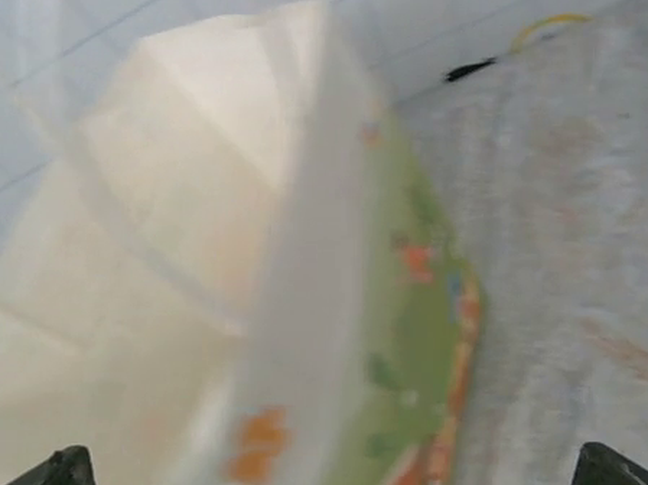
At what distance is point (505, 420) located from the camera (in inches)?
14.47

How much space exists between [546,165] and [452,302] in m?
0.19

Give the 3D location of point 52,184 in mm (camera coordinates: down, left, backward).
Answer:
(-28, 129, -268)

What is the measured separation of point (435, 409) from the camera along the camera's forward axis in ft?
0.98

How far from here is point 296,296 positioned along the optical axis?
0.589 feet

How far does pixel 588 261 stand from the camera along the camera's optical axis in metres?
0.40

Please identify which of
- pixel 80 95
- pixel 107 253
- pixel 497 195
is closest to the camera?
pixel 107 253

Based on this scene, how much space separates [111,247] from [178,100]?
82 millimetres

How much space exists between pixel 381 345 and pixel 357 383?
0.03m

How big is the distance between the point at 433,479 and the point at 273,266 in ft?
0.64

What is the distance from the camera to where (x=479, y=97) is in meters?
0.53

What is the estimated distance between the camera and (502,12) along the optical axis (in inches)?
20.95

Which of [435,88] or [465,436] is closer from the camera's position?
[465,436]

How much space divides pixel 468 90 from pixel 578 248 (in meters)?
0.20

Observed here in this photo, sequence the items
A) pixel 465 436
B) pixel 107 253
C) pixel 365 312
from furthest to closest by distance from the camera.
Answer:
pixel 465 436, pixel 107 253, pixel 365 312

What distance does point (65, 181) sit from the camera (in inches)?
10.71

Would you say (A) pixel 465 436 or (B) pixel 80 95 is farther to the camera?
(B) pixel 80 95

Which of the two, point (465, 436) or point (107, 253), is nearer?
point (107, 253)

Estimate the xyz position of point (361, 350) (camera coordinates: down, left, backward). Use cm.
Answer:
(4.2, -1.5, -21.9)

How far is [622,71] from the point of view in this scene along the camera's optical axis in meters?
0.48

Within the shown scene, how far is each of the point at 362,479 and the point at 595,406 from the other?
7.80 inches

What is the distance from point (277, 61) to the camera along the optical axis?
0.26m

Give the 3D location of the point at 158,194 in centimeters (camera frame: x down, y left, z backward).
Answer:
(-2.5, 8.8, -30.1)
